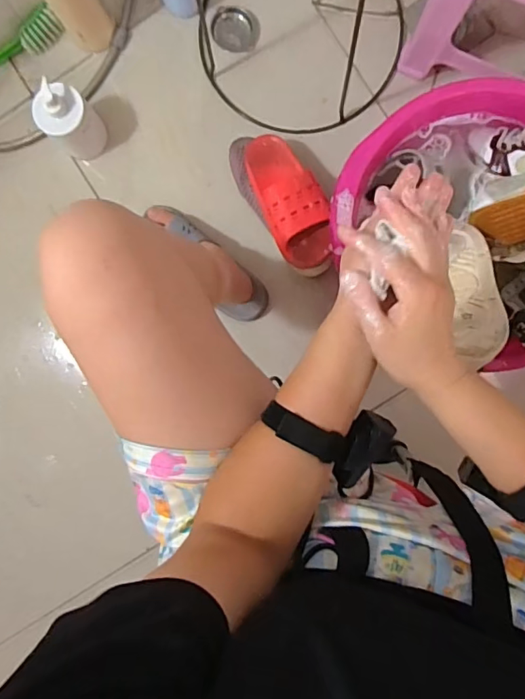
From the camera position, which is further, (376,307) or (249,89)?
(249,89)

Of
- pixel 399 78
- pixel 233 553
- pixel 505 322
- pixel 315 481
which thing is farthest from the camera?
pixel 399 78

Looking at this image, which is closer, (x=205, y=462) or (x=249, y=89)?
(x=205, y=462)

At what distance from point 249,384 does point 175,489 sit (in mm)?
116

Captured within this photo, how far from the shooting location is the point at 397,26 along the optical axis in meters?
0.848

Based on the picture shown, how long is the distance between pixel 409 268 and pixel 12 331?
79.5 centimetres

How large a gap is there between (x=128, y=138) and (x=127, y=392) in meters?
0.637

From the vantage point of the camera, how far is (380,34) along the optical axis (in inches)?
33.31

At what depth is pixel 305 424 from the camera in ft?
1.349

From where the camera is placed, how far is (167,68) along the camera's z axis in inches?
34.74

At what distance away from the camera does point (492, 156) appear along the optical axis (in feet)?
2.386

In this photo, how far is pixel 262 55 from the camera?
88.0 centimetres

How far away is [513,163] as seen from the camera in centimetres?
70.8

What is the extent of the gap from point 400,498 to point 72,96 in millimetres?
762

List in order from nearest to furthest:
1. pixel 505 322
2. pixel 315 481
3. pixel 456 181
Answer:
pixel 315 481 → pixel 505 322 → pixel 456 181

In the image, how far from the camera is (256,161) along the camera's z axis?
81.2 centimetres

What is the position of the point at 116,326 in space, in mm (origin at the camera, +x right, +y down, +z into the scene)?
(-121, -19, 414)

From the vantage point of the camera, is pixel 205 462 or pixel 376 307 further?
pixel 205 462

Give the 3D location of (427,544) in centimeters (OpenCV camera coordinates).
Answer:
(14.3, 16.9, 43.2)

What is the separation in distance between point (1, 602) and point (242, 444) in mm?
733

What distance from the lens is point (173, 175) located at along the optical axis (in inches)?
36.06

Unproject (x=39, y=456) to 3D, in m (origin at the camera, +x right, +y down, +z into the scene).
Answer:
(-0.409, 0.196, 0.915)

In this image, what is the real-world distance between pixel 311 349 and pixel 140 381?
5.91 inches
